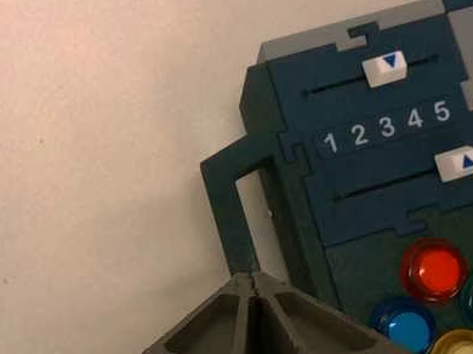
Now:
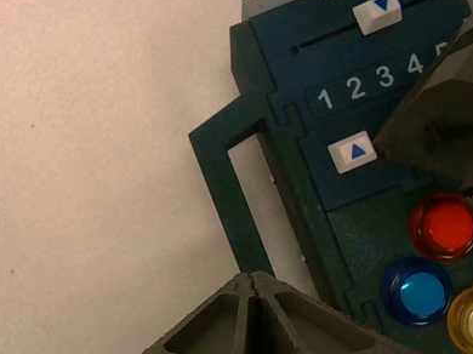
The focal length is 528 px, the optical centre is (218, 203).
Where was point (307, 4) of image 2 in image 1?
[321, 54]
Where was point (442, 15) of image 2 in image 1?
[442, 76]
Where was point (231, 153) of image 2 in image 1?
[238, 184]
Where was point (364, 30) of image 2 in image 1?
[371, 83]
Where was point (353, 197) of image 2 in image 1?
[351, 235]
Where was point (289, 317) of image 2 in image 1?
on the gripper
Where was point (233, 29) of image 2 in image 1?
[250, 70]
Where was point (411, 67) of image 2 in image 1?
[412, 120]
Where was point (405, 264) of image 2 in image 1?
[394, 304]
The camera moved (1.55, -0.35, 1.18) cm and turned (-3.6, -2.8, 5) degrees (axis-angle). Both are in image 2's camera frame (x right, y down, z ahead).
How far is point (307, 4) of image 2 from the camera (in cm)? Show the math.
Match in image 1: (321, 54)
Lens distortion: small
Without the rotation = (321, 54) rotated by (3.6, 2.8, -5) degrees = (335, 6)
Disparity in x = 335 − 307 = 28 px
Pixels from centre = 335 − 218 = 117 px
Depth = (focal length × move right − pixels from centre × move ahead) ÷ disparity = (528 × 1.55 − 117 × 1.18) ÷ 28 = (818.4 − 138.06) ÷ 28 = 680.34 ÷ 28 = 24.3 cm
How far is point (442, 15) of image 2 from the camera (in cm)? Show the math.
Match in image 1: (442, 76)
Lens distortion: small
Without the rotation = (442, 76) rotated by (3.6, 2.8, -5) degrees = (464, 16)
Disparity in x = 464 − 442 = 22 px
Pixels from centre = 464 − 218 = 246 px
Depth = (focal length × move right − pixels from centre × move ahead) ÷ disparity = (528 × 1.55 − 246 × 1.18) ÷ 22 = (818.4 − 290.28) ÷ 22 = 528.12 ÷ 22 = 24.0 cm
